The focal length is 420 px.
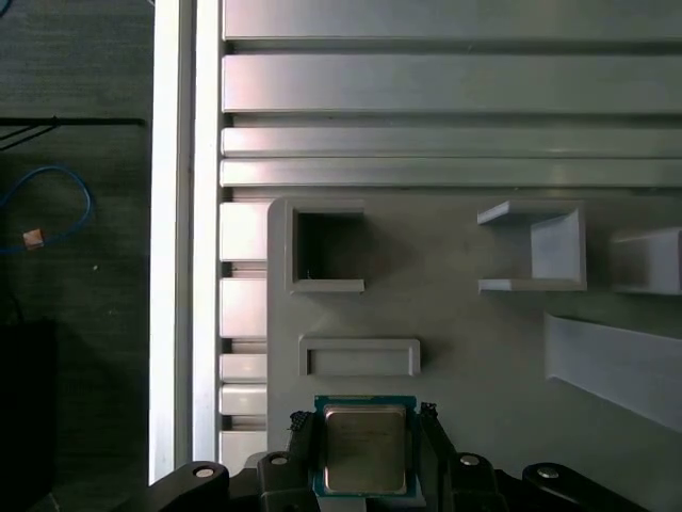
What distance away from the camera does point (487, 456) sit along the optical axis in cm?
21.2

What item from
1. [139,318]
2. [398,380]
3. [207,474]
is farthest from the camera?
[139,318]

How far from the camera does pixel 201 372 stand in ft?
0.723

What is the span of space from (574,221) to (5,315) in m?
1.304

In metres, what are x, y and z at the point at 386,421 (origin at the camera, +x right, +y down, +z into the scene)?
(0.016, 0.056, 0.146)

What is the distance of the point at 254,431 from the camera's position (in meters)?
0.219

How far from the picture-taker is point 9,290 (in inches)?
41.96

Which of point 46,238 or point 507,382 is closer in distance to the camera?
point 507,382

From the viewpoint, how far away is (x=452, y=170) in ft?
0.731

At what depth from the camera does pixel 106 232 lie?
107.9 cm

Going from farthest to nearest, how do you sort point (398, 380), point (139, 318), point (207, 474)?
point (139, 318)
point (398, 380)
point (207, 474)

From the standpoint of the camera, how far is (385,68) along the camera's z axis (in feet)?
0.736

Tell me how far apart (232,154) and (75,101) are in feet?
3.749

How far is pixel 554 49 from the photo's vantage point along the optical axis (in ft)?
0.744

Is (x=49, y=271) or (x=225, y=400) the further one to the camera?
(x=49, y=271)

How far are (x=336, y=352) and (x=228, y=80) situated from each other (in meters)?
0.154

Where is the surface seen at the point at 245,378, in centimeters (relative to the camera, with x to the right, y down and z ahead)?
(-5.0, 6.1, 22.0)

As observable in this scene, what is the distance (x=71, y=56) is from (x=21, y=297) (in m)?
0.643

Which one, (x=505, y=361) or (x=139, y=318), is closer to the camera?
(x=505, y=361)

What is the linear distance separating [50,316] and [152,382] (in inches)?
41.77

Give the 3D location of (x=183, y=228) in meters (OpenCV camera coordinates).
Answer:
(-0.084, -0.017, 0.225)

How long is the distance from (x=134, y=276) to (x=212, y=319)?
0.967 meters

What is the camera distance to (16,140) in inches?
40.36
